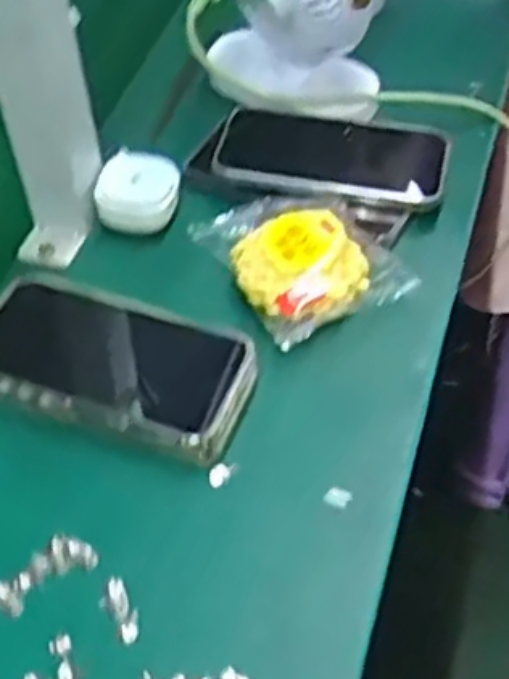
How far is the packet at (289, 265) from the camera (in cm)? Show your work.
Opposite edges: (188, 232), (420, 283)
Physical size ≈ 15.2 cm
Apparent size = √((420 − 188)² + (283 − 232)²) = 238 px
Focal length ≈ 980 px
Depth = focal length × physical size / apparent size = 980 × 15.2 / 238 = 62.6 cm
